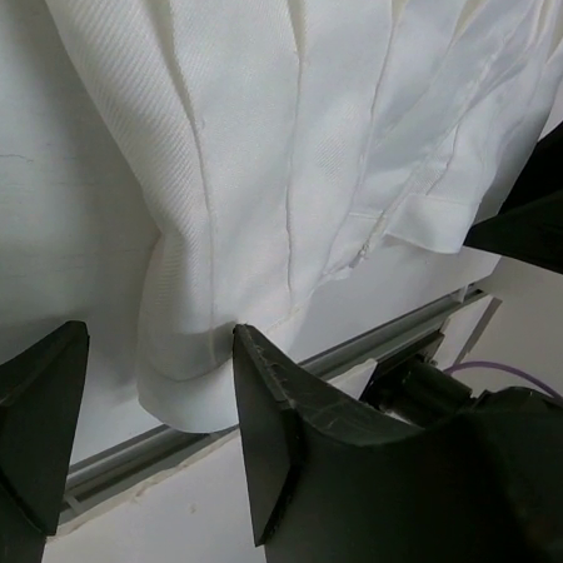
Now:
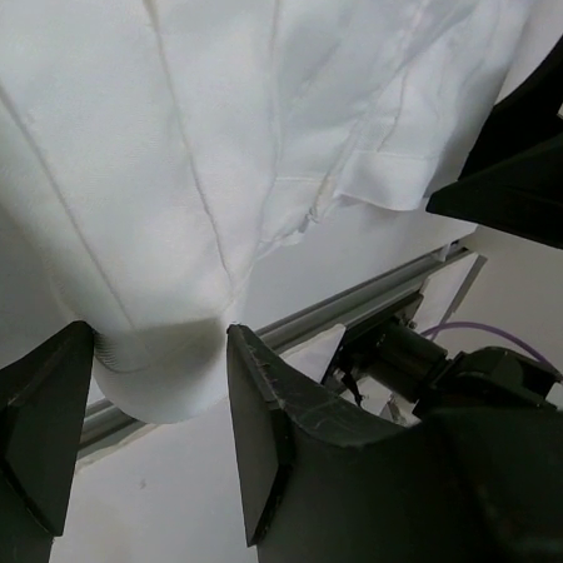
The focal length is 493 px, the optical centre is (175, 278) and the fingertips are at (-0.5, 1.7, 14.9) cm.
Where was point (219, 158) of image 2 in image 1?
[311, 182]
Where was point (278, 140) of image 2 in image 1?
[361, 173]
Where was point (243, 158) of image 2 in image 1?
[329, 185]
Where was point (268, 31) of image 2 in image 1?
[378, 74]
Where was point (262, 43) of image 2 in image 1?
[371, 83]
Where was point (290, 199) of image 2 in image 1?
[350, 233]
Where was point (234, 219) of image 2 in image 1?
[308, 243]
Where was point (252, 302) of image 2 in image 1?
[306, 331]
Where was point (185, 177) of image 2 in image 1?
[282, 195]
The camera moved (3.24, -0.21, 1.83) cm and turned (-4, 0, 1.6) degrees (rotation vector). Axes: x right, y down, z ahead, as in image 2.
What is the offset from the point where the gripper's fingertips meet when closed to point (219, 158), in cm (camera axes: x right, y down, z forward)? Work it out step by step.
Same point in image 1: (311, 182)
Lens distortion: small
Corrected for the turn = (311, 182) rotated by (4, 0, -1.6) degrees = (310, 142)
Parallax in x = 310 − 219 = 91 px
Pixels from centre = 310 − 175 = 135 px
Depth = (focal length × move right − pixels from centre × move ahead) / parallax = (493 × 3.24 − 135 × 1.83) / 91 = (1597.32 − 247.05) / 91 = 1350.27 / 91 = 14.8 cm
Right of the camera = (x − centre x) × depth / focal length = (219 − 175) × 14.8 / 493 = 1.3 cm
Down from the camera = (y − centre y) × depth / focal length = (158 − 278) × 14.8 / 493 = -3.6 cm
Offset = (right, down, depth) − fingertips = (1.3, -3.6, 14.8) − (-0.5, 1.7, 14.9) = (1.8, -5.3, -0.1) cm
Between the fingers? no
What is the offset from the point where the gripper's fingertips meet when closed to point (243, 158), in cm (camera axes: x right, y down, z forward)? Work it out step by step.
Same point in image 1: (329, 185)
Lens distortion: small
Corrected for the turn = (329, 185) rotated by (4, 0, -1.6) degrees = (328, 144)
Parallax in x = 328 − 243 = 85 px
Pixels from centre = 328 − 175 = 153 px
Depth = (focal length × move right − pixels from centre × move ahead) / parallax = (493 × 3.24 − 153 × 1.83) / 85 = (1597.32 − 279.99) / 85 = 1317.33 / 85 = 15.5 cm
Right of the camera = (x − centre x) × depth / focal length = (243 − 175) × 15.5 / 493 = 2.1 cm
Down from the camera = (y − centre y) × depth / focal length = (158 − 278) × 15.5 / 493 = -3.8 cm
Offset = (right, down, depth) − fingertips = (2.1, -3.8, 15.5) − (-0.5, 1.7, 14.9) = (2.6, -5.5, 0.6) cm
Between the fingers? no
